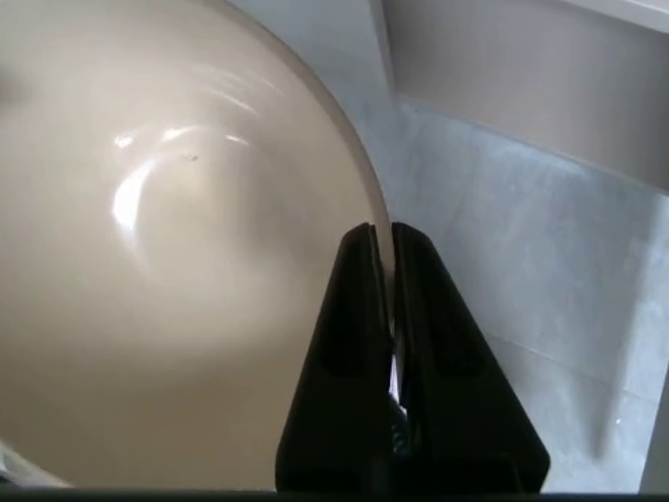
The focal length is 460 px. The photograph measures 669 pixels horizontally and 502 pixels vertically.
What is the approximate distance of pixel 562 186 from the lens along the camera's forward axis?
63.1cm

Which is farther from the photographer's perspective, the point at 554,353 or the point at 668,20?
the point at 554,353

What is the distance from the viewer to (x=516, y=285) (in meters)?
0.656

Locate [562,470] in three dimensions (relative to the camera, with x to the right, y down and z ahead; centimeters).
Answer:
(34.1, 32.8, 66.5)

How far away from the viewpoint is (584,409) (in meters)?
0.647

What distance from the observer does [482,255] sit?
0.663 metres

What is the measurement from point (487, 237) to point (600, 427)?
1.053 ft

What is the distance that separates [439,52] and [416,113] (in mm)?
103

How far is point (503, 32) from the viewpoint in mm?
556

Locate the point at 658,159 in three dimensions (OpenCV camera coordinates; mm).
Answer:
(388, -109, 527)

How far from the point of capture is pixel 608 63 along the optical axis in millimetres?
530

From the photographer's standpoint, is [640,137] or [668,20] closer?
[668,20]

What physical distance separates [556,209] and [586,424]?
1.040ft

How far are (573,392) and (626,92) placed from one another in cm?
41.3

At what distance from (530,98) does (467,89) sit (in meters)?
0.078

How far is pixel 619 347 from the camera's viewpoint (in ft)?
2.065

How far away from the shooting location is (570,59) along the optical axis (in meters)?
0.540

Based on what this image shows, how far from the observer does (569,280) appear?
63.9 cm

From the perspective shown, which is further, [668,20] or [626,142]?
[626,142]

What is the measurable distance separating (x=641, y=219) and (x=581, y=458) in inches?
14.07

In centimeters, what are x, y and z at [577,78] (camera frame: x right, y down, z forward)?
(29.6, -21.0, 54.1)
